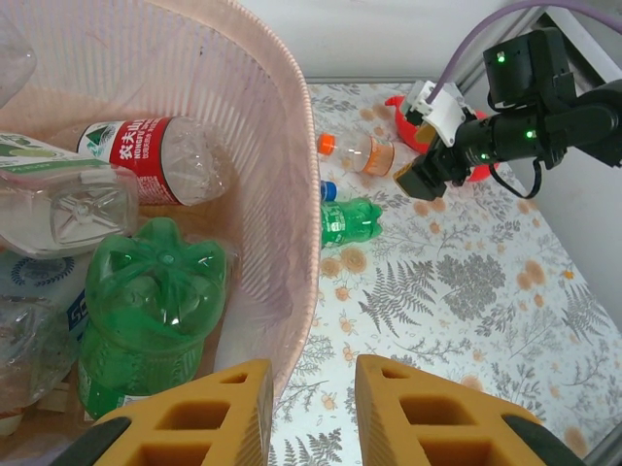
Q: With 12 o'clock as straight ahead, which is closer to the direction of the bin near (118, 58) for a viewer at the camera looking where it looks: 9 o'clock or 3 o'clock?
1: 9 o'clock
2: 3 o'clock
A: 1: 9 o'clock
Q: Starting from the middle of the photo, should the arm slide left or right to avoid the bin near (118, 58)?
1: right
2: left
A: 1: right
